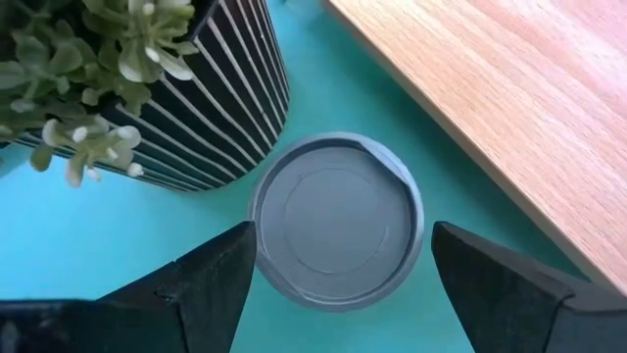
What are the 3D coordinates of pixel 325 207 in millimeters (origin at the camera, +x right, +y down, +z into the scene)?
(4, 11, 125)

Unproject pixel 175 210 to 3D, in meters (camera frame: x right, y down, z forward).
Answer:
(-0.097, 0.021, 0.218)

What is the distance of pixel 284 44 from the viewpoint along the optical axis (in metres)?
0.233

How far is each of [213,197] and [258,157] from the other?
0.045 meters

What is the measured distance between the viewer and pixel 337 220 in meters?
0.123

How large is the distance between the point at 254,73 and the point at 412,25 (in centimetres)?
9.8

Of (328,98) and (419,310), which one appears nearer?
(419,310)

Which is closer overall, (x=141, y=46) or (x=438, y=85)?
(x=141, y=46)

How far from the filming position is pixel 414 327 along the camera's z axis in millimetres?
187

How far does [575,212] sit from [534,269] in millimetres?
107

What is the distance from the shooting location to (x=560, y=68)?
163mm

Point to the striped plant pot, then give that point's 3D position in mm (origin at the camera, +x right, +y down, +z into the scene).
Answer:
[212,108], at (-42, -29, 128)

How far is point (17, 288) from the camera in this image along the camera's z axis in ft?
0.708

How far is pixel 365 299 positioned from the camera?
0.379ft

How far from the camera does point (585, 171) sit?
0.151m

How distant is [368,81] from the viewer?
22.0 cm

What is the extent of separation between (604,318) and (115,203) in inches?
10.07

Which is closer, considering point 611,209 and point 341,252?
point 341,252
